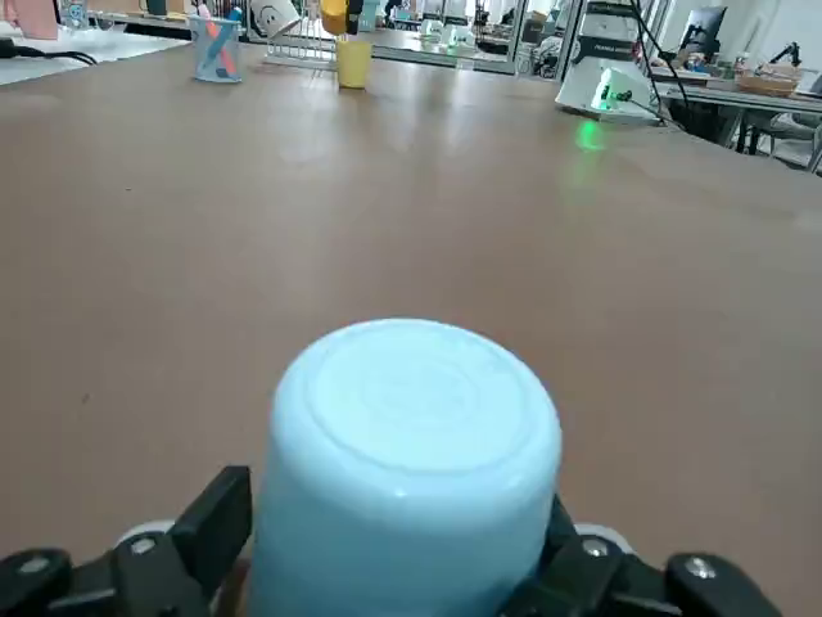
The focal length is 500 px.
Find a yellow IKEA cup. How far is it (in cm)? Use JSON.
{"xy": [352, 52], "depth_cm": 101.6}
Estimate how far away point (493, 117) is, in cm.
89.8
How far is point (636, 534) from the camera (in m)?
0.169
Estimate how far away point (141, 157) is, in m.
0.465
